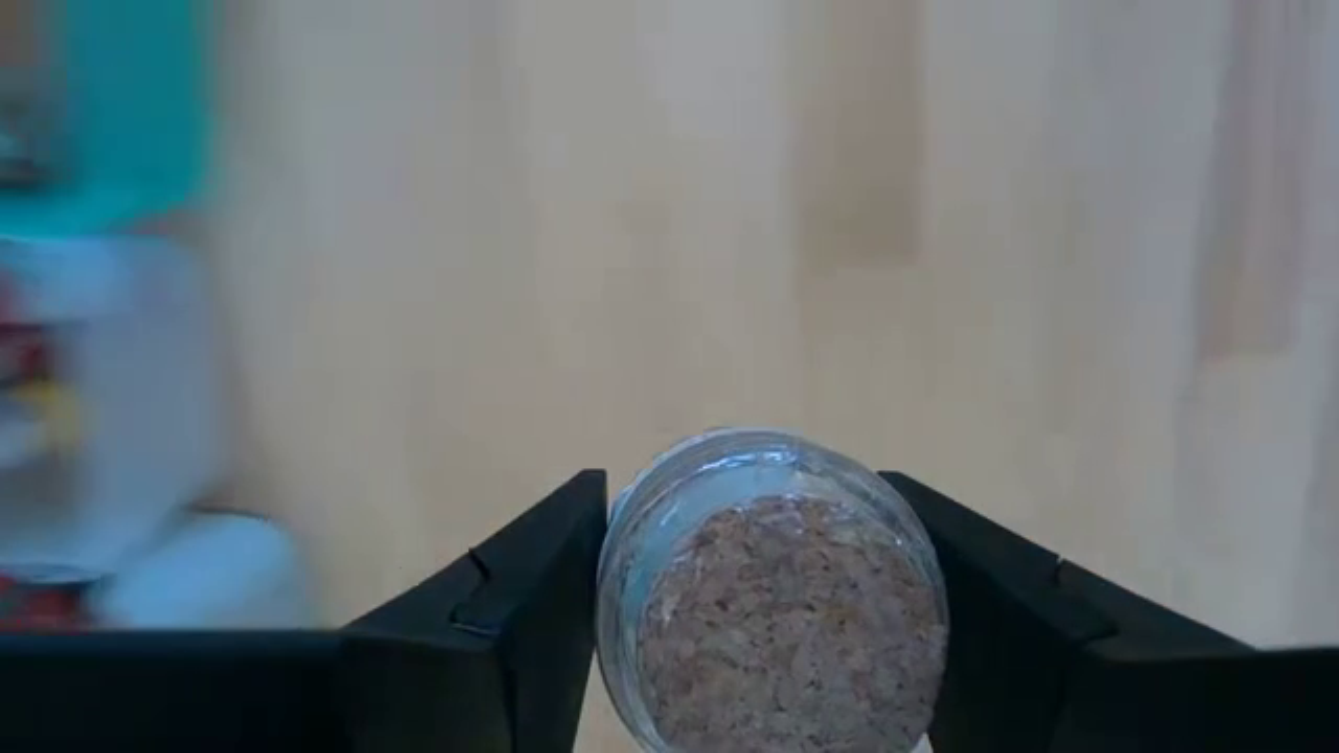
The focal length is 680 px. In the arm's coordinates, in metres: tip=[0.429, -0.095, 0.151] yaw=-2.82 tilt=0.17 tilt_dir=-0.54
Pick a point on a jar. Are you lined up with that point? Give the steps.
Jar: pixel (768, 553)
Going straight down, the gripper lands at: (738, 501)
Gap right in the image: about 0.004 m
Gap up in the image: about 0.011 m (measured parallel to the ground, though from here the point appears below the landing spot)
Image right, in the arm's axes = (cos(yaw), sin(yaw)) = (cos(-2.82), sin(-2.82)) = (-0.949, -0.316)
Image up, in the arm's axes = (-sin(yaw), cos(yaw)) = (0.316, -0.949)
Move = gap right * image right + gap up * image up = 0.004 * (-0.949, -0.316) + 0.011 * (0.316, -0.949) = (0.000, -0.012) m
Goal = tip + move = (0.429, -0.095) + (0.000, -0.012) = (0.429, -0.107) m
Distance to move = sqrt(0.000^2 + (-0.012)^2) = 0.012 m
Lined up (within 0.02 m)? 0.012 < 0.02, so yes
